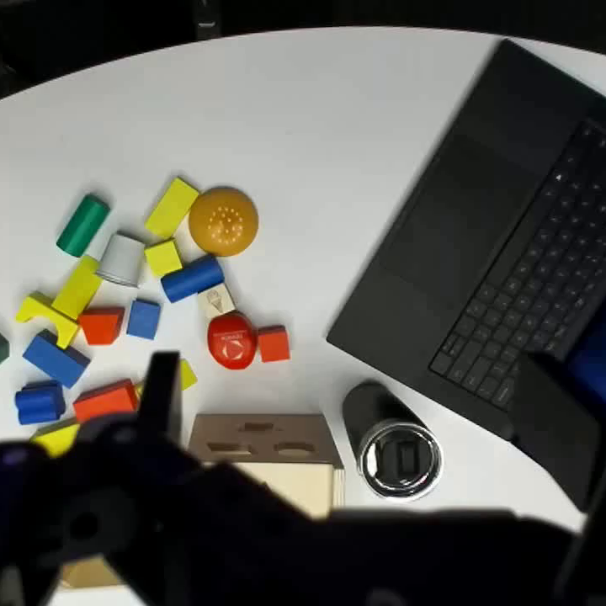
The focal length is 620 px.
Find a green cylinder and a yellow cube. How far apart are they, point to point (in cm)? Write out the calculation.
Green cylinder: pixel (92, 211), depth: about 61.7 cm
Yellow cube: pixel (174, 204), depth: about 63.1 cm
Gap in the image plane: about 8.2 cm
Depth gap = 63.1 - 61.7 = 1.4 cm
Straight-line distance = sqrt(gap in the image plane^2 + depth gap^2) = sqrt(8.2^2 + 1.4^2) = 8.3 cm
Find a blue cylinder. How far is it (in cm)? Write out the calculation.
Location: (200, 276)
Edges: (164, 290), (220, 266)
Size in the image = sqrt((220 - 164)^2 + (290 - 266)^2) = 61 px
True size: about 6.2 cm
Depth = focal length * true size / size in the image = 620 * 6.2 / 61 = 63.0 cm
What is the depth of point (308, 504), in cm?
55.5
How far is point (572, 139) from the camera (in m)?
0.63
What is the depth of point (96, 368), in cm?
67.1
